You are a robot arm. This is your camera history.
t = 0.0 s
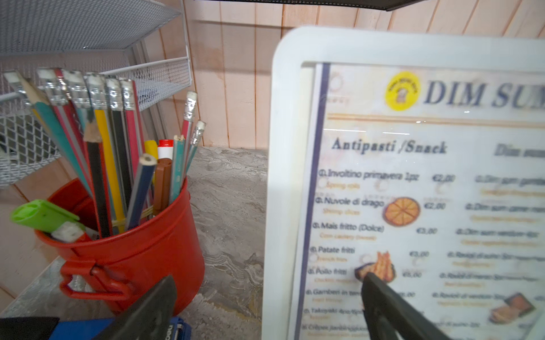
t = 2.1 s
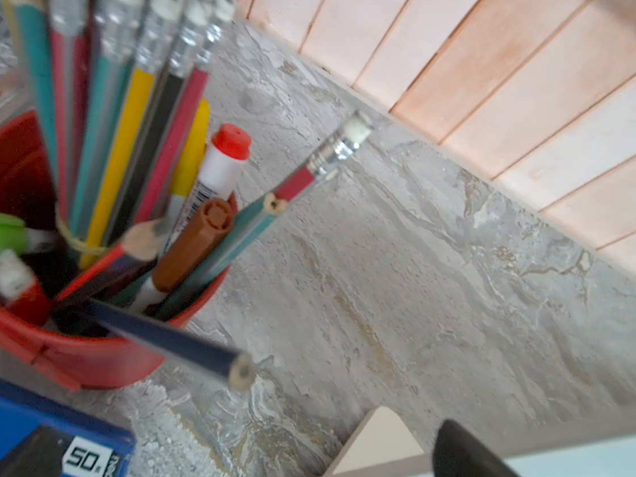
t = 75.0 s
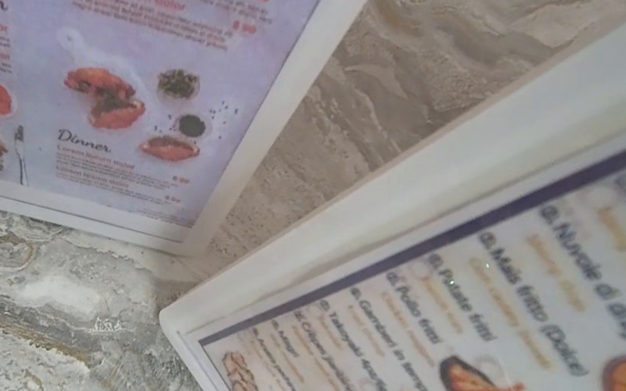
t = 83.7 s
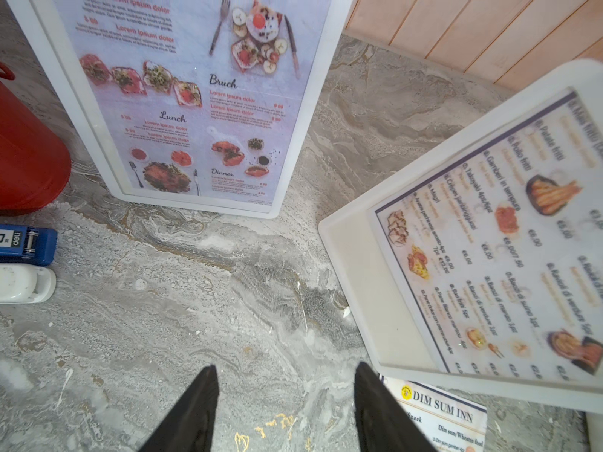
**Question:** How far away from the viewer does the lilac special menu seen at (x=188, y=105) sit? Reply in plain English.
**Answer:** The depth is 16.7cm.

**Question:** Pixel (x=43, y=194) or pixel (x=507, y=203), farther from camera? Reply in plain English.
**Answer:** The more distant is pixel (x=43, y=194).

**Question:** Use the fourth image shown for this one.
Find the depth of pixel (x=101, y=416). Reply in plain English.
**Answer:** 20.1cm.

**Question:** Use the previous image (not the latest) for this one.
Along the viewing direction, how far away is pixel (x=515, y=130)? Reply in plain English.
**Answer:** Roughly 11.5cm from the viewpoint.

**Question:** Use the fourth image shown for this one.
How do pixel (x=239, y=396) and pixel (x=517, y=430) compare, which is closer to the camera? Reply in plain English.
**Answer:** pixel (x=239, y=396)

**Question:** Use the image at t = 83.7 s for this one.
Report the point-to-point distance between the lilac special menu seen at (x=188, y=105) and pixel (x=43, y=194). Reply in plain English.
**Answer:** The distance is about 17.6cm.

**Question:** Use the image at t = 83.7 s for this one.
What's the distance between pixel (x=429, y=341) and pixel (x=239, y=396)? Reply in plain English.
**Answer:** Roughly 17.7cm.

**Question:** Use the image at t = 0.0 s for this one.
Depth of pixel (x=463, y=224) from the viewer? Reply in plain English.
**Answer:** Around 8.8cm.

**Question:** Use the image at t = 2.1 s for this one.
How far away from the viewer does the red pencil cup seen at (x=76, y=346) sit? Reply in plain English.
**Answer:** Roughly 10.5cm.

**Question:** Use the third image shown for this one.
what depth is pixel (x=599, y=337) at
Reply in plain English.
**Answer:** That's 12.2cm.

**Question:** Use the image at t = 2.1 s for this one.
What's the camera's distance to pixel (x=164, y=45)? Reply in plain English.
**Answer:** Maybe 8.5cm.

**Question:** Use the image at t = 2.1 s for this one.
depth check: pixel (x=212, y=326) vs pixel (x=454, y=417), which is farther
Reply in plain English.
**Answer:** That's pixel (x=454, y=417).

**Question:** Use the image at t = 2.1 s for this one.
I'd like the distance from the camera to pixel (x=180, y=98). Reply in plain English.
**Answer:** Somewhere near 10.2cm.

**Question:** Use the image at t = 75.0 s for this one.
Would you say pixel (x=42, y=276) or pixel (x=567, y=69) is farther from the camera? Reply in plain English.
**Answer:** I think pixel (x=42, y=276).

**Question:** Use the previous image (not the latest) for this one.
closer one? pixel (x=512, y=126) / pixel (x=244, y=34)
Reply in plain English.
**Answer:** Should be pixel (x=512, y=126).

